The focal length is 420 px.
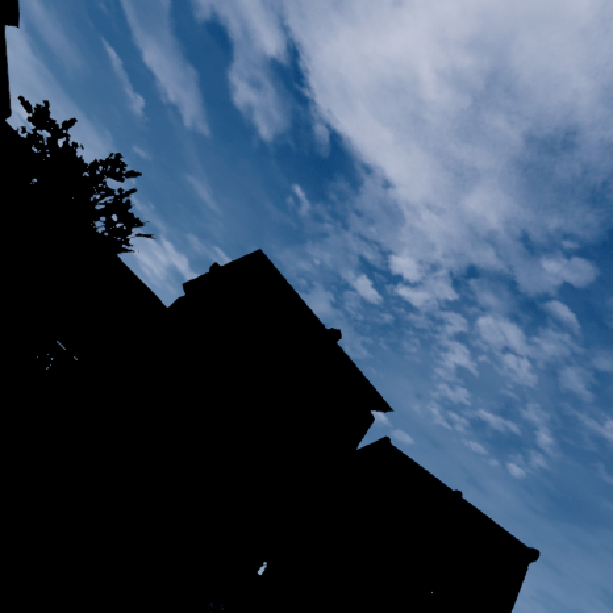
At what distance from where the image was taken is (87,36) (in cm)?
7513

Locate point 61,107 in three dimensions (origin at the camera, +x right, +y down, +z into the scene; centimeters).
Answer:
(-4606, -3698, 7556)

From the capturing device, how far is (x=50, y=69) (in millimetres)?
73590

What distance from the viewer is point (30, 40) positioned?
71.1 meters

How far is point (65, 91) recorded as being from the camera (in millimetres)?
75525

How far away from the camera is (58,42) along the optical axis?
7324cm

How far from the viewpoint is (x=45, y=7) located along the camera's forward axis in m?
71.1

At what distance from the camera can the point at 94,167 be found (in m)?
10.0

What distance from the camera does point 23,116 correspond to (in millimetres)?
72921

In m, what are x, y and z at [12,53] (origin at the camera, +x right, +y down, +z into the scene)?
(-51.53, -43.98, 70.18)

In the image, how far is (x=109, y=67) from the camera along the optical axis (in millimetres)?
78023
